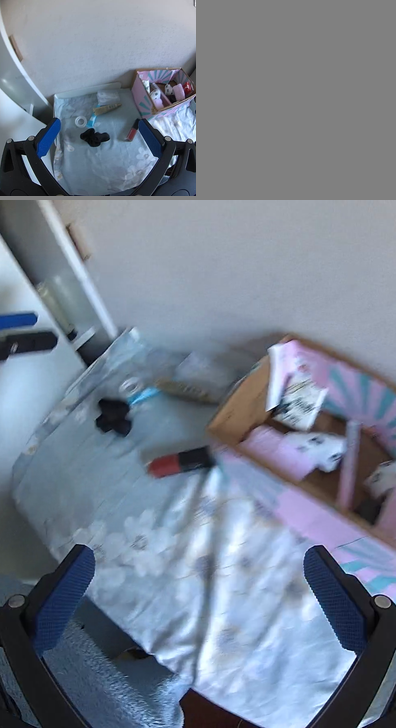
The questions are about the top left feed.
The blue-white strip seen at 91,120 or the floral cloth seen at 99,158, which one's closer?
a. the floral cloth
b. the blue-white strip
a

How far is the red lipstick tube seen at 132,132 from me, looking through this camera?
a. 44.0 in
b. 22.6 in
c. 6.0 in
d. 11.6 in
d

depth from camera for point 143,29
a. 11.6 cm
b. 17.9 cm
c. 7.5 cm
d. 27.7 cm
b

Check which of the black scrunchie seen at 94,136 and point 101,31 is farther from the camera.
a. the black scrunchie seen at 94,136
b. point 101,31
a

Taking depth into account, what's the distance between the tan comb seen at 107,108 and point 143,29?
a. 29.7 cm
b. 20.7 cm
a

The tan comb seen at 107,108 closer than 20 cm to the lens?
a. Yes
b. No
b

